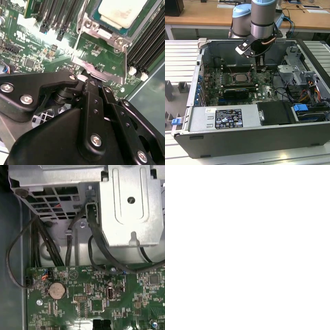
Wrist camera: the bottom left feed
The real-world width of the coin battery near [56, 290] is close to 0.021 m.
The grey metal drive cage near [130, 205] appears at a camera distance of 0.125 m.
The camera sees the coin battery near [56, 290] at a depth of 0.197 m.
